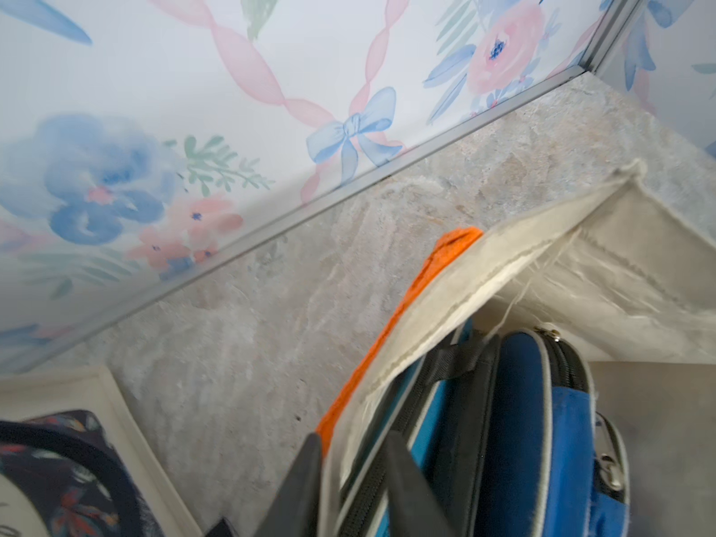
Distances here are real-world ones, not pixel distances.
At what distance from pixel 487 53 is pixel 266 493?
595 millimetres

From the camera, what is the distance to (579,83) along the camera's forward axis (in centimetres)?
54.7

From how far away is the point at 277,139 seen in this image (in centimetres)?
36.8

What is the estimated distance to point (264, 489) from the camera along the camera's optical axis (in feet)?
1.01

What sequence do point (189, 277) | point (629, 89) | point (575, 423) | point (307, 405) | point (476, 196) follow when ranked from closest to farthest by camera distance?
point (575, 423)
point (307, 405)
point (189, 277)
point (476, 196)
point (629, 89)

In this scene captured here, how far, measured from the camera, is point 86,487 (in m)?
0.21

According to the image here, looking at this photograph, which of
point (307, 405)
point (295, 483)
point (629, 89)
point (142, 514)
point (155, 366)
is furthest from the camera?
point (629, 89)

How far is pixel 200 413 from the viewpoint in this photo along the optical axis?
34.3 centimetres

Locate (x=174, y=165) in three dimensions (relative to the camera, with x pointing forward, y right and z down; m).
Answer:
(0.327, -0.200, -0.105)

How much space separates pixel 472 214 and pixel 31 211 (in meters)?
0.51

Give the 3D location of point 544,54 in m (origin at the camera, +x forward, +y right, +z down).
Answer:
(0.506, 0.308, -0.331)

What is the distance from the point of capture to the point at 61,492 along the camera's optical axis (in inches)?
7.79

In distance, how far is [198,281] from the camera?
1.349 ft

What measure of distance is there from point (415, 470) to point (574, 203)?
4.10 inches

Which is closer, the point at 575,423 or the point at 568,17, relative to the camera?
the point at 575,423

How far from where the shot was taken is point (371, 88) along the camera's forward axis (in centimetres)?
38.4

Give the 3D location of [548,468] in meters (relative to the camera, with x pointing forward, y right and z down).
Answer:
(0.120, 0.076, 0.075)

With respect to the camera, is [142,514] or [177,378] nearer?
[142,514]

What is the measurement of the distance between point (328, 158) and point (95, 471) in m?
0.39

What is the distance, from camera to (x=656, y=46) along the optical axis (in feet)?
1.66

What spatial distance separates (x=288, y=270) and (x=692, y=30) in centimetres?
68.9

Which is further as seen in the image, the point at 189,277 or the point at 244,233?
the point at 244,233

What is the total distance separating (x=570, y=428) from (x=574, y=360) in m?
0.03
